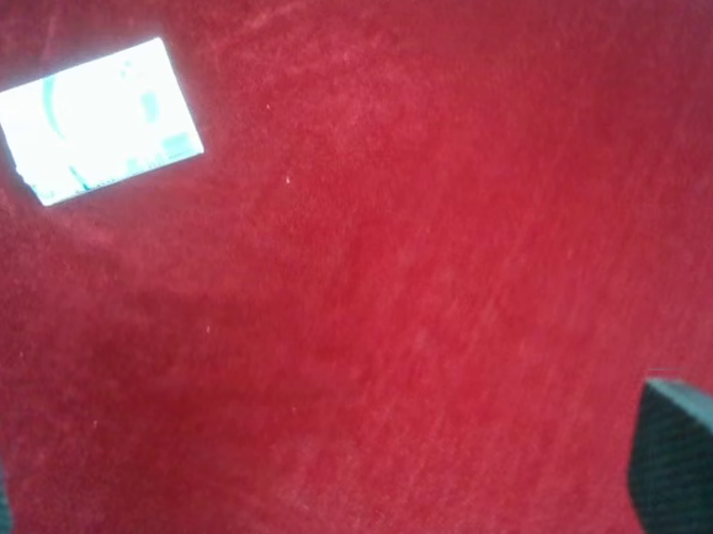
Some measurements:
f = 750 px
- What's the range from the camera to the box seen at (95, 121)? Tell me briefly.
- Close to 463 mm.
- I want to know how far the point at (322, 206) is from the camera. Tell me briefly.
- 478 mm or so.
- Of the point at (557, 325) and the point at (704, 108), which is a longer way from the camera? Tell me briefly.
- The point at (704, 108), it's more distant.
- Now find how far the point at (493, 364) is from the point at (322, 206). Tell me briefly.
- My estimate is 147 mm.
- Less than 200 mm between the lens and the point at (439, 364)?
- no
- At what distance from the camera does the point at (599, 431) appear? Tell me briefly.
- Around 401 mm.
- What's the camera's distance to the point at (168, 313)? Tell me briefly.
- Around 449 mm.
